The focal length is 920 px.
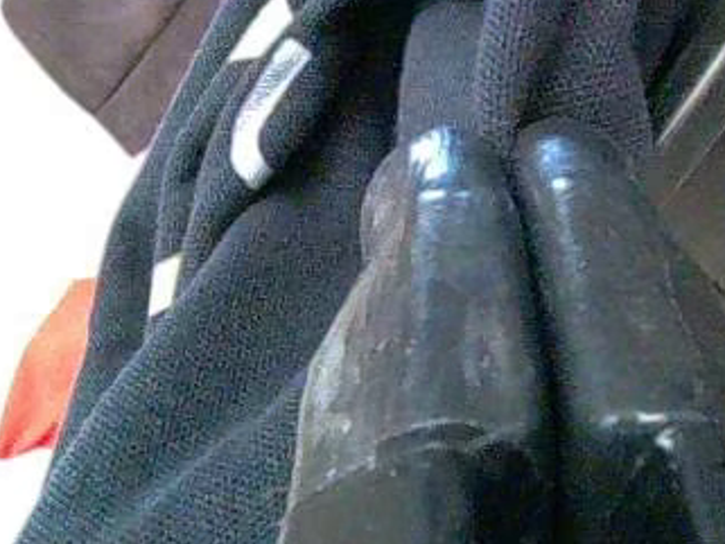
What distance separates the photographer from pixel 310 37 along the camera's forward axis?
0.431ft

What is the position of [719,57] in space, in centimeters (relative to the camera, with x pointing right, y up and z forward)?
(4.7, 2.8, 11.2)

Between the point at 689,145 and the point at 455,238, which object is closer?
the point at 455,238

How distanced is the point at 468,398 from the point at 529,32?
2.07 inches

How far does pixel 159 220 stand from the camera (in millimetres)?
162

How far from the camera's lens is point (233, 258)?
0.13 meters

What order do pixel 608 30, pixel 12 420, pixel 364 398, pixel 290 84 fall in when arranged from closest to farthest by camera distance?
1. pixel 364 398
2. pixel 608 30
3. pixel 290 84
4. pixel 12 420

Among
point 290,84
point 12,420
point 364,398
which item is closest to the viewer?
point 364,398

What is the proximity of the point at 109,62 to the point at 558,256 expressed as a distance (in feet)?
3.34

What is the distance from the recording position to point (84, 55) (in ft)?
3.35

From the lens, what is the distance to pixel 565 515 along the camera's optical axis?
0.202 ft

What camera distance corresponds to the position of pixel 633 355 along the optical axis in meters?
0.06

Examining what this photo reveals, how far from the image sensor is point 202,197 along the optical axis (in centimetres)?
14.1

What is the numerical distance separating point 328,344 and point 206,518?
4.3 centimetres

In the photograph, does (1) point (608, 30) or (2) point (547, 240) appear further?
(1) point (608, 30)

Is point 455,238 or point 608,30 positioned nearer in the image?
point 455,238

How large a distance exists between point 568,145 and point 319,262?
0.05 metres

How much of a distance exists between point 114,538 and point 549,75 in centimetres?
7.2

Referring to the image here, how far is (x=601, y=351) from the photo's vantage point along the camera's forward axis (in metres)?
0.06

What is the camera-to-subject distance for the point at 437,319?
0.208 ft

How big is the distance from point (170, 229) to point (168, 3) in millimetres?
879

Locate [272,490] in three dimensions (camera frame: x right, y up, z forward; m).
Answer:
(-0.009, -0.023, 0.102)

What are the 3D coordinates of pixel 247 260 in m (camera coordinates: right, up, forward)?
(-0.015, 0.002, 0.126)
